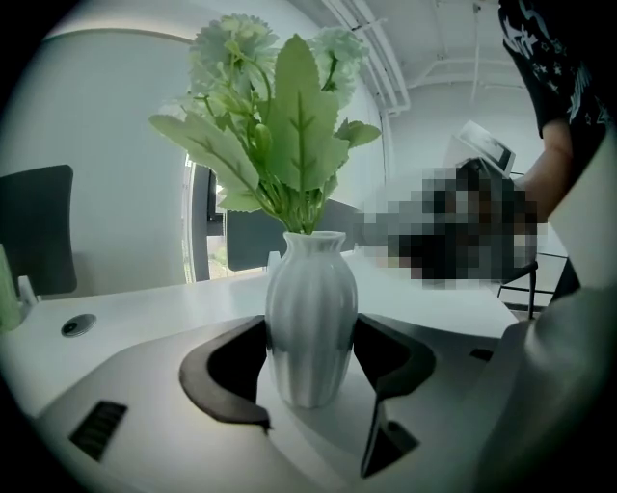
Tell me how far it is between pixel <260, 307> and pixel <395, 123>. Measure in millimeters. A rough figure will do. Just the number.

2727

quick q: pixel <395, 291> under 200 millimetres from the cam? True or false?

false

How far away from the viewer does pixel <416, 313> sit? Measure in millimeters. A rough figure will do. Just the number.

197

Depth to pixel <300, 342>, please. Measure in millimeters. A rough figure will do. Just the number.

80

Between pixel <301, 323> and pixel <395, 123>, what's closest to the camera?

pixel <301, 323>

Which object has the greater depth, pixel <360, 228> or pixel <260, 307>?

pixel <360, 228>

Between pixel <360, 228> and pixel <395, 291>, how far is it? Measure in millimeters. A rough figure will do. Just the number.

578

